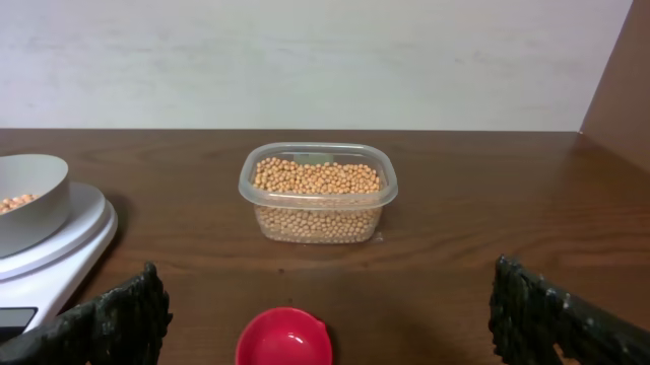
Measured against the scale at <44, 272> and the scoop at <282, 339>, the gripper tips sit closer to the scoop.
Measured at the fingertips, my distance to the bowl at <33, 172> is 37.3 cm.
